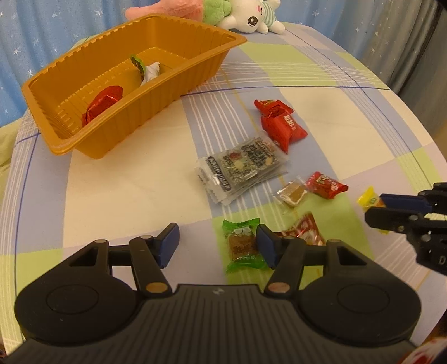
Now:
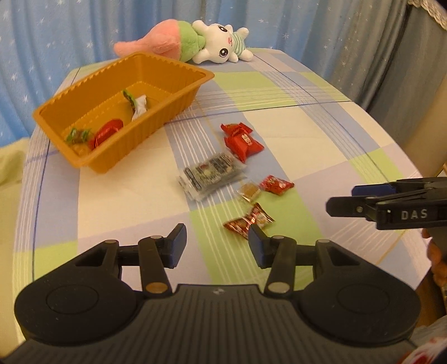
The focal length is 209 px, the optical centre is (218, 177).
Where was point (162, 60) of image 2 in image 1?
[181, 22]
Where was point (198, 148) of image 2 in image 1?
[225, 130]
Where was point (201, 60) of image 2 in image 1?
[226, 27]
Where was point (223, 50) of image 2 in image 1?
[253, 19]
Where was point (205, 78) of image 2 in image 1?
[235, 42]
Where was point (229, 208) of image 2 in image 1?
[266, 215]
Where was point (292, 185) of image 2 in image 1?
[346, 188]
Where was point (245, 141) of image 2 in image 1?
[288, 124]
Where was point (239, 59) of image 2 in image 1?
[269, 31]
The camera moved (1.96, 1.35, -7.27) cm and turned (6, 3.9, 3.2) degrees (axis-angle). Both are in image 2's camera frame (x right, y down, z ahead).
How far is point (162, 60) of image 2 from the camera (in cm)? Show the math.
In image 1: (181, 22)
Lens distortion: too large to triangulate
Estimated depth ≈ 36.4 cm
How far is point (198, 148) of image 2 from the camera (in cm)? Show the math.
In image 1: (225, 130)
Lens distortion: small
Corrected for the turn = (225, 130) rotated by (-6, -3.9, -3.2) degrees = (209, 153)
Disparity in x = 209 − 198 = 11 px
Pixels from centre = 209 − 218 = -9 px
Depth = (focal length × move right − pixels from centre × move ahead) / disparity = (209 × 1.96 − (-9) × (-7.27)) / 11 = (409.64 − 65.43) / 11 = 344.21 / 11 = 31.3 cm
